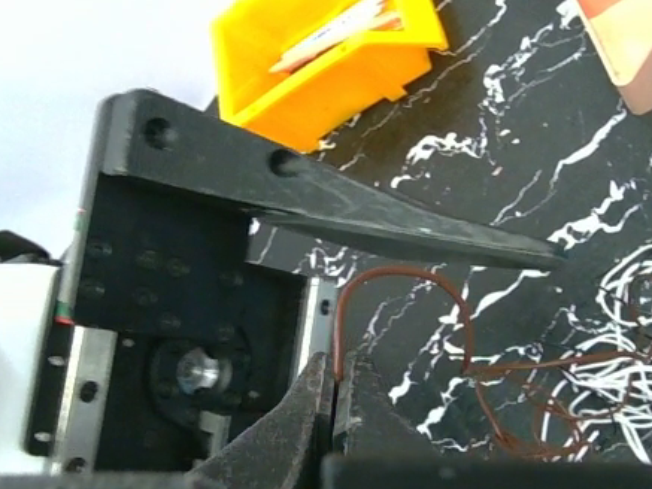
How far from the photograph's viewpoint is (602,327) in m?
0.38

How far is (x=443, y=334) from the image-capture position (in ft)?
1.45

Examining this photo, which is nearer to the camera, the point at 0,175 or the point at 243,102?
the point at 243,102

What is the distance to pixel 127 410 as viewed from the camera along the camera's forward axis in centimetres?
17.5

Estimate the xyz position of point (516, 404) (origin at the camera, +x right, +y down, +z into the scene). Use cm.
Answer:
(12.1, 10.1, 39.5)

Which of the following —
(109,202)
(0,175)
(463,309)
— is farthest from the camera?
(0,175)

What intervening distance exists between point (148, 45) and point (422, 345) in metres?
0.42

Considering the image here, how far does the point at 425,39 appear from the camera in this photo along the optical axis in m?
0.47

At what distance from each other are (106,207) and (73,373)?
0.04 metres

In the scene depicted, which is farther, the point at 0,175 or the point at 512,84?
the point at 0,175

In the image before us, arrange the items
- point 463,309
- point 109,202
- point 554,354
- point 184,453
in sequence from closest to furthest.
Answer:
1. point 109,202
2. point 184,453
3. point 554,354
4. point 463,309

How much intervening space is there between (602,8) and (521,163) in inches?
4.40

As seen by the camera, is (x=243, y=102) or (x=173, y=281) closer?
(x=173, y=281)

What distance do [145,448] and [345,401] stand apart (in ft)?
0.30

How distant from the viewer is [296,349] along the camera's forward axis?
0.22 metres

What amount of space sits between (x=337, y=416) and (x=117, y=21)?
0.61 m

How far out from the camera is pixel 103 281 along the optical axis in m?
0.17

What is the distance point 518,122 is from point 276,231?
0.747ft

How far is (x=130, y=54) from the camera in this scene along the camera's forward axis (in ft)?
2.18

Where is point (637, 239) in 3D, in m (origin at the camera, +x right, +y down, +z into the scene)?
(0.187, -0.003, 0.375)

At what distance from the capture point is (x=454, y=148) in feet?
1.56

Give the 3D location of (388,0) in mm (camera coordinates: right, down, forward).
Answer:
(53, -202, 550)

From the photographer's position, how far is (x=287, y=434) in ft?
0.30
